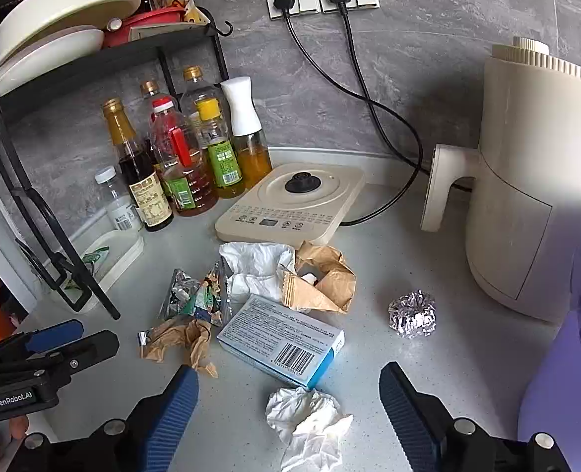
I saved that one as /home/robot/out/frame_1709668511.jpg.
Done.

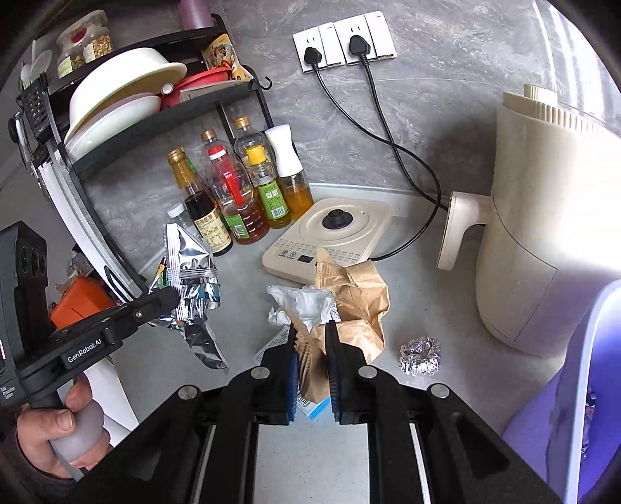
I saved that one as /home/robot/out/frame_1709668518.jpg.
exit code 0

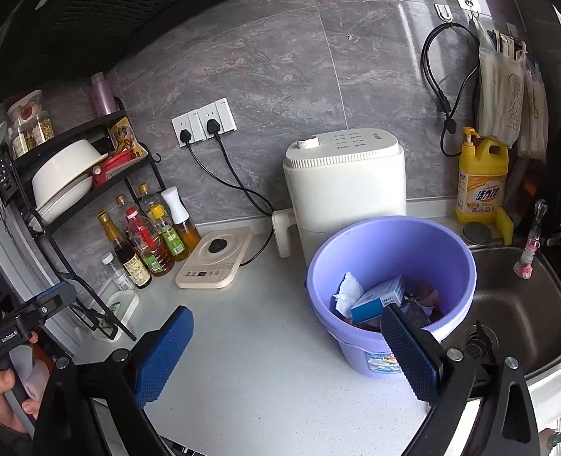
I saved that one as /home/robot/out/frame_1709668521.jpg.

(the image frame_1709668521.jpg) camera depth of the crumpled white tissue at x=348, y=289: 0.330 meters
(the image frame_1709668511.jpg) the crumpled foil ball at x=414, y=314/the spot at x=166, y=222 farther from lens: the spot at x=166, y=222
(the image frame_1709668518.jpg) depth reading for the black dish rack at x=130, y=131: 0.232 meters
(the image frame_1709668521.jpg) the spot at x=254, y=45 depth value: 0.423 meters
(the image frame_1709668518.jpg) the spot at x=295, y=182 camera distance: 0.473 meters
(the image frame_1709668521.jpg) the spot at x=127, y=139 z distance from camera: 0.575 meters
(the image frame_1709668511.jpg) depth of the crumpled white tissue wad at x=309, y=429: 0.193 meters
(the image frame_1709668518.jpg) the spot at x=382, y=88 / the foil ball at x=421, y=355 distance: 0.390 meters
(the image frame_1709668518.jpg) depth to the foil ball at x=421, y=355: 0.207 meters
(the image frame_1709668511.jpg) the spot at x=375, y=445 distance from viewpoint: 0.189 meters
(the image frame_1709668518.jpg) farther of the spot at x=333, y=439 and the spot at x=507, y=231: the spot at x=333, y=439
